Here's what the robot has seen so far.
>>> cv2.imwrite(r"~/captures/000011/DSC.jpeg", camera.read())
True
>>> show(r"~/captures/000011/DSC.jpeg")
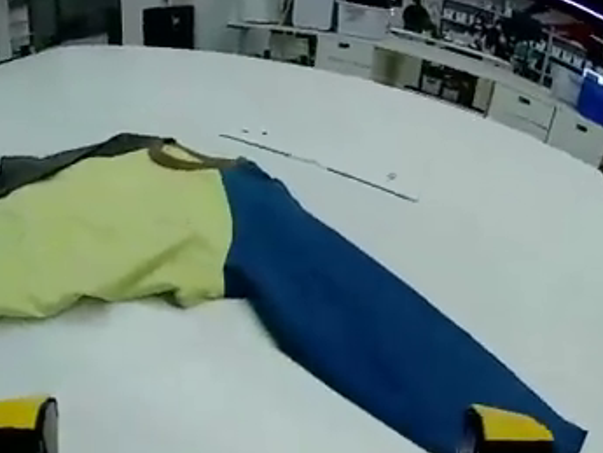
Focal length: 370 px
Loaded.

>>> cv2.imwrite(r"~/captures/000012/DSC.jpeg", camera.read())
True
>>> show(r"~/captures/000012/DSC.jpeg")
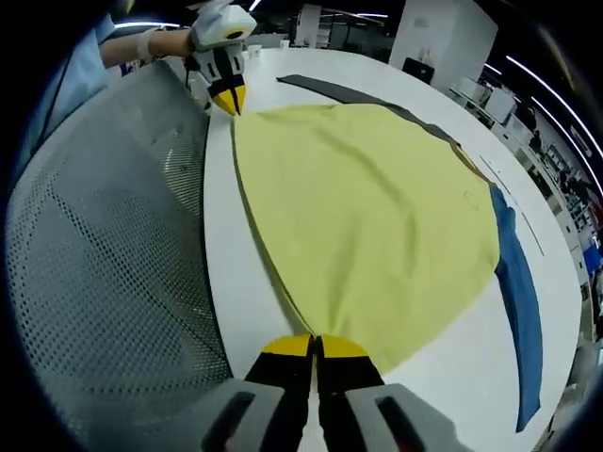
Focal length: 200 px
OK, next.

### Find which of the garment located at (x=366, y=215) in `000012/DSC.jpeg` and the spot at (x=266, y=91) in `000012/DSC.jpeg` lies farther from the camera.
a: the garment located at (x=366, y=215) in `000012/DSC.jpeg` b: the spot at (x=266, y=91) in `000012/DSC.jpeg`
b

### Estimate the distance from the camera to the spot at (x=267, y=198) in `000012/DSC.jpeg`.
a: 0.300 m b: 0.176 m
b

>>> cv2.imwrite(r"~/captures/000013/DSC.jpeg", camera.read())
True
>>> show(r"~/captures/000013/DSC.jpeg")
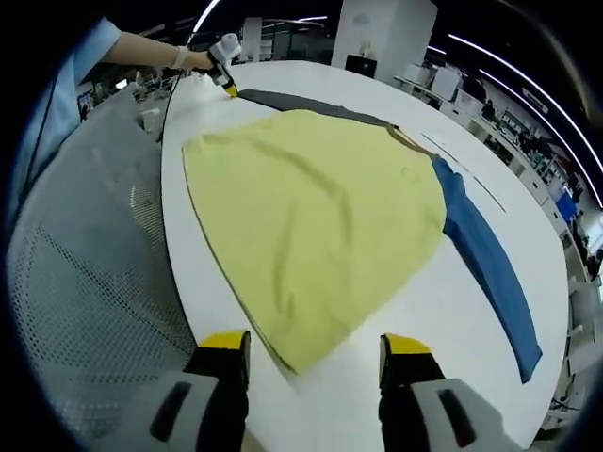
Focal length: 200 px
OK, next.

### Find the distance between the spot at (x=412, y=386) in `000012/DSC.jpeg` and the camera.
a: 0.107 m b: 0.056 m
a

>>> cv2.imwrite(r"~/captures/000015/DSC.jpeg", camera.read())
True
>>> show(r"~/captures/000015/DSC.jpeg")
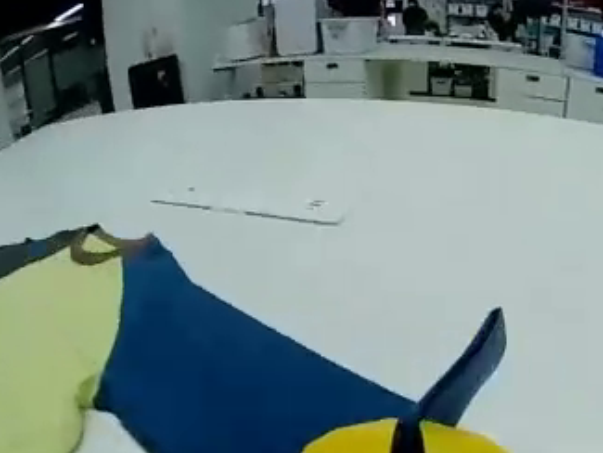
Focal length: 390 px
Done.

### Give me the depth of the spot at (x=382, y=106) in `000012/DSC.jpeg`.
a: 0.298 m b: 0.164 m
a

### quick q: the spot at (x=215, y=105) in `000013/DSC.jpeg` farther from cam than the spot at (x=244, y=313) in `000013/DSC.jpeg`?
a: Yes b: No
a

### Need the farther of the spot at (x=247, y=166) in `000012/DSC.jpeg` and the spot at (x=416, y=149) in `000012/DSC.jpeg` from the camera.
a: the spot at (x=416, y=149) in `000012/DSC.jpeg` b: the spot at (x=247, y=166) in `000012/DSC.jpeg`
a

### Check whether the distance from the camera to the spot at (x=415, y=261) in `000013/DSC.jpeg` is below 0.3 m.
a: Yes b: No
a

